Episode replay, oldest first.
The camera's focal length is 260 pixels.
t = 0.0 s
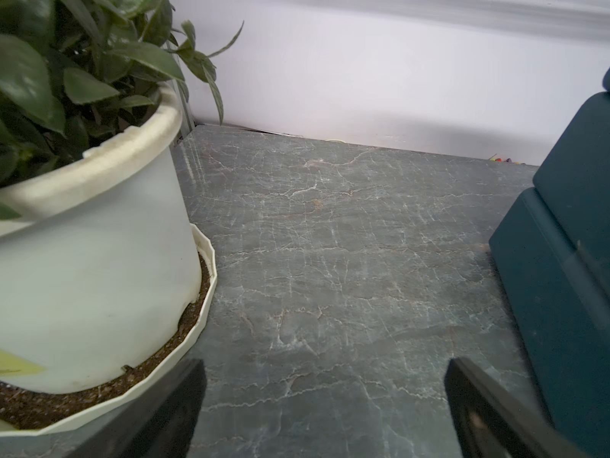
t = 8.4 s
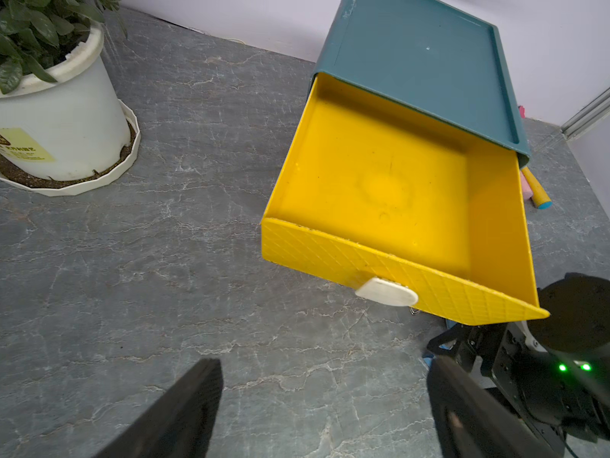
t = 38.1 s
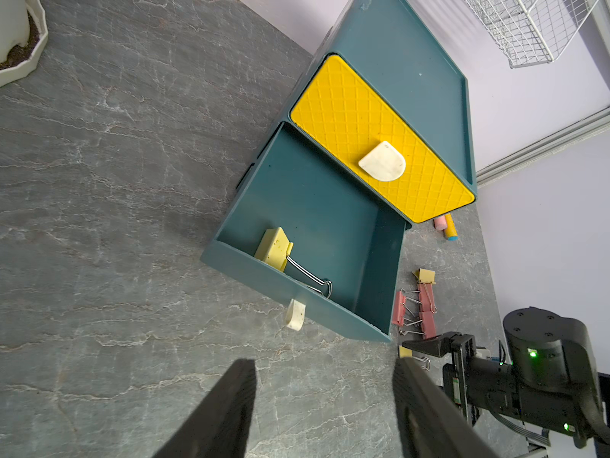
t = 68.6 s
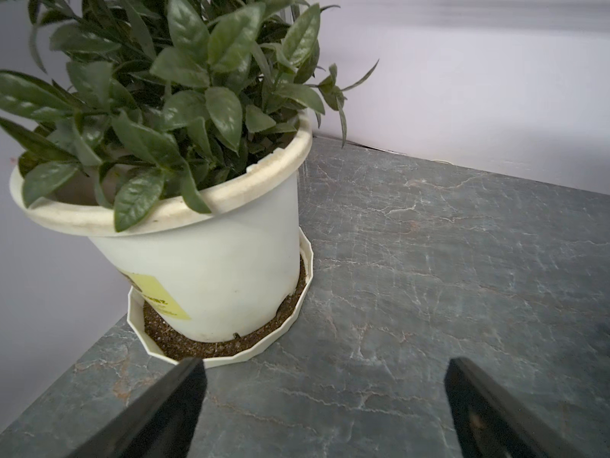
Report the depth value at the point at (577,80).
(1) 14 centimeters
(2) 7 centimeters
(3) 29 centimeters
(3) 29 centimeters
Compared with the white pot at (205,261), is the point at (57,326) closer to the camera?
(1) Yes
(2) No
(2) No
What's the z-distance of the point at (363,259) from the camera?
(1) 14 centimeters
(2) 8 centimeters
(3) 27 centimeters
(3) 27 centimeters
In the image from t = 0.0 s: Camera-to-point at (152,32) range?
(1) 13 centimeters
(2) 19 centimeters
(1) 13 centimeters
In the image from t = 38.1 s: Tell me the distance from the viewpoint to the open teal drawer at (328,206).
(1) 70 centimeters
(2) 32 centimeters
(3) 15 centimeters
(2) 32 centimeters
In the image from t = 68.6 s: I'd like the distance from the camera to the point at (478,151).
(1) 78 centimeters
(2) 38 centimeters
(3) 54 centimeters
(2) 38 centimeters
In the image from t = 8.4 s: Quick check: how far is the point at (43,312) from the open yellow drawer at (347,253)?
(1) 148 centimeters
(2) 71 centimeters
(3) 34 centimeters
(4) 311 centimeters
(3) 34 centimeters
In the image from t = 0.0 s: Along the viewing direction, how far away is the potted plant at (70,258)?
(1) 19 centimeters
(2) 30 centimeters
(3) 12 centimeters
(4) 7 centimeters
(3) 12 centimeters
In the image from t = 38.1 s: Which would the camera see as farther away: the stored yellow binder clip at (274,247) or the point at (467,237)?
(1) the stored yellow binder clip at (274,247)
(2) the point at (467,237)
(2) the point at (467,237)
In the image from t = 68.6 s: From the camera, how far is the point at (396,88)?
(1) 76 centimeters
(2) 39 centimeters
(2) 39 centimeters
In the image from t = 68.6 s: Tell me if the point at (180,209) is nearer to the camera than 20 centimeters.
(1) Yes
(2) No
(1) Yes
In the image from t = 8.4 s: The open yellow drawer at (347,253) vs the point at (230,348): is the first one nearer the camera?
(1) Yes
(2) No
(1) Yes
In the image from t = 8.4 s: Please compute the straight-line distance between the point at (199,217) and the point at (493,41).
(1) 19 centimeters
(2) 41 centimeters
(2) 41 centimeters
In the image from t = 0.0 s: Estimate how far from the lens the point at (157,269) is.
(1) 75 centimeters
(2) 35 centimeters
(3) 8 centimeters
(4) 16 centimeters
(4) 16 centimeters
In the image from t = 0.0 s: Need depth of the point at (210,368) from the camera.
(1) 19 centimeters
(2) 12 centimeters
(1) 19 centimeters
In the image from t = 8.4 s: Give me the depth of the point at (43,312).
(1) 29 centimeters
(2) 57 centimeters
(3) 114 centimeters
(1) 29 centimeters
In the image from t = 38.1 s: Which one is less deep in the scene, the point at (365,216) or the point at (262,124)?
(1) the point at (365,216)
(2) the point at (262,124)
(1) the point at (365,216)
